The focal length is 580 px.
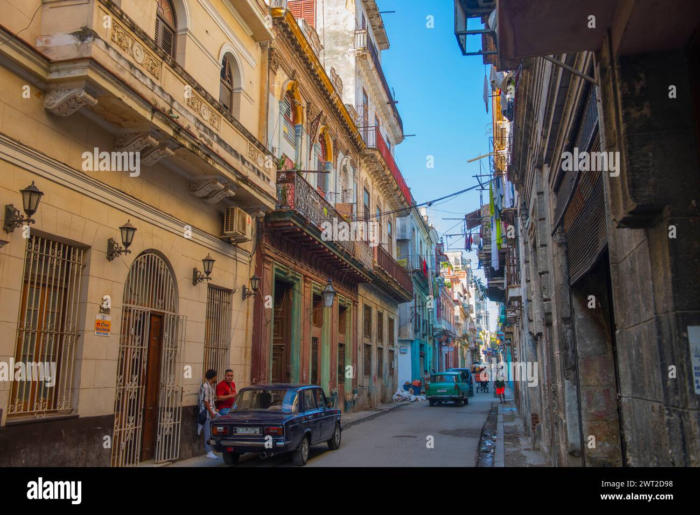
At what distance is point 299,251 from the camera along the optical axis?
17672 mm

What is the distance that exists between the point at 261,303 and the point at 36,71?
8.23m

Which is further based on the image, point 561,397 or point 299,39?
point 299,39

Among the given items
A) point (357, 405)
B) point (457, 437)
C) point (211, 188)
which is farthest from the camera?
point (357, 405)

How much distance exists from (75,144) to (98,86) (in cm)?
113

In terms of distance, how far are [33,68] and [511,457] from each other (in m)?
10.7

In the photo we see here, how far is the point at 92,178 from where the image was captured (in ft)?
29.0

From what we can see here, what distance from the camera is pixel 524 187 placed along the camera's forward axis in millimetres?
13367

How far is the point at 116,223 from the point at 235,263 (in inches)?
175

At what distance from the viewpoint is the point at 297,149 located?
1797 cm

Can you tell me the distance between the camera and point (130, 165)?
983cm

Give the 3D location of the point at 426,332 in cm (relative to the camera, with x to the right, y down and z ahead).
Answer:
(586, 573, 4425)

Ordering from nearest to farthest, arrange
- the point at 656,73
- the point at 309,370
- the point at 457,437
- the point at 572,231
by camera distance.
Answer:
the point at 656,73 → the point at 572,231 → the point at 457,437 → the point at 309,370

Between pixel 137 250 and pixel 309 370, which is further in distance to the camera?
pixel 309 370

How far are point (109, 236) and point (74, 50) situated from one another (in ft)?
9.42

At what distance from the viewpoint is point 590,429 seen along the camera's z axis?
7211 millimetres

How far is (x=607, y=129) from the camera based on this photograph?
157 inches

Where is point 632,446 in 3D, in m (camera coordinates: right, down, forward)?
(2.03, 1.36, 4.15)

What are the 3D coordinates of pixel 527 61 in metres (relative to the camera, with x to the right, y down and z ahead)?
(2.86, -3.16, 9.27)

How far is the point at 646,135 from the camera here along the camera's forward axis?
3664mm

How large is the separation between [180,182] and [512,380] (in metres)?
23.8

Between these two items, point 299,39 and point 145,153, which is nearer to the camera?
point 145,153

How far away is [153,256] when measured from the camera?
1061 cm
